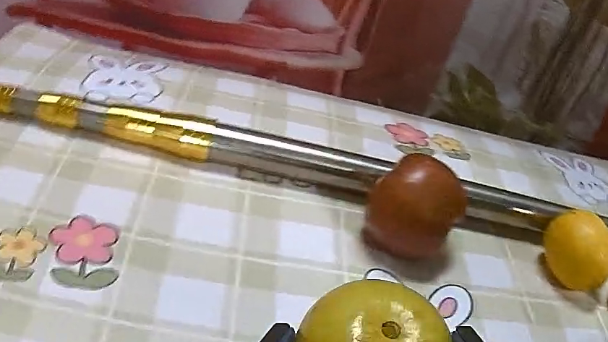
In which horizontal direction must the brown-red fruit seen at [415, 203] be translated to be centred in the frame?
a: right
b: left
b
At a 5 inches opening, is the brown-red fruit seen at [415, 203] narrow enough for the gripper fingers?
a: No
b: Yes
b
